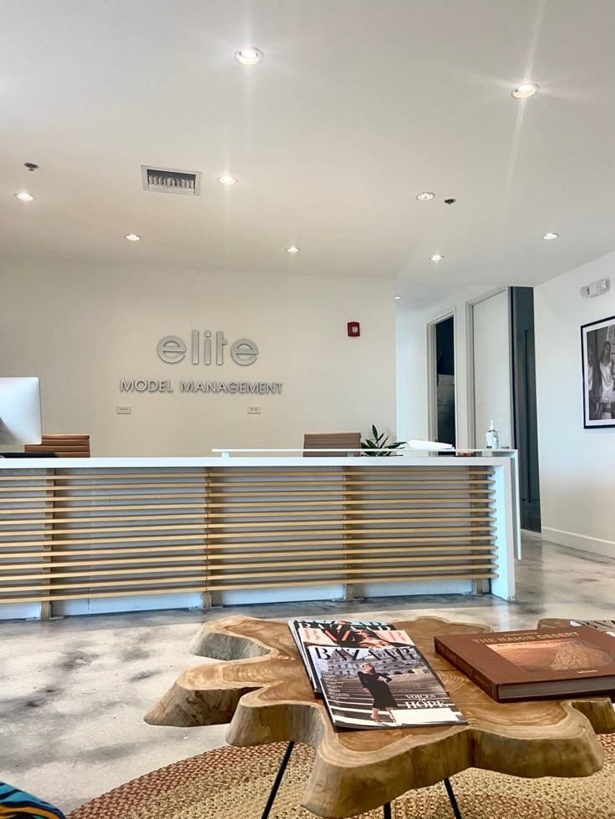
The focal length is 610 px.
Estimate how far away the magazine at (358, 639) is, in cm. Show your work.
Opposite edges: (295, 643), (413, 643)
True size ≈ 27.2 cm
Size in pixels = 413 − 295 = 118 px
Distance from the camera = focal length × true size / size in pixels = 610 × 27.2 / 118 = 140.6 cm
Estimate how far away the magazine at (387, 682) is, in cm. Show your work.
Opposite edges: (308, 647), (467, 722)
True size ≈ 31.5 cm
Size in pixels = √((467 − 308)² + (722 − 647)²) = 176 px
Distance from the camera = focal length × true size / size in pixels = 610 × 31.5 / 176 = 109.2 cm
